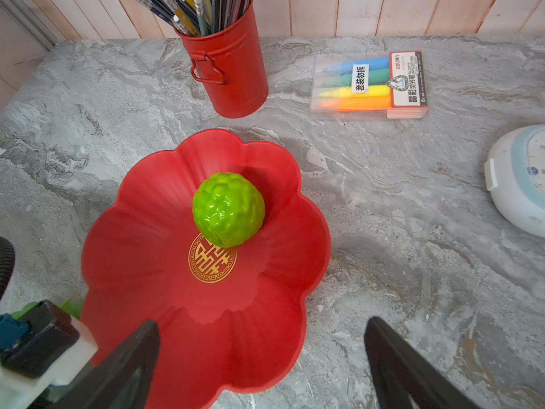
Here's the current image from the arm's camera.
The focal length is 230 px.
Depth check: which is nearer the camera, the spot at pixel (307, 235) or the spot at pixel (141, 380)?
[A] the spot at pixel (141, 380)
[B] the spot at pixel (307, 235)
A
The spot at pixel (153, 95) to the spot at pixel (307, 235), how far?
[A] 19 cm
[B] 36 cm
B
Please report how much more distance separates the camera from the spot at pixel (177, 118) than from the spot at pixel (134, 388).
[A] 28 cm
[B] 43 cm
A
Compare the spot at pixel (271, 298) with the spot at pixel (122, 115): which one is closer to the camera?
[A] the spot at pixel (271, 298)
[B] the spot at pixel (122, 115)
A
depth of the spot at pixel (153, 95)
[A] 19 cm
[B] 9 cm
[C] 39 cm
[D] 5 cm
C
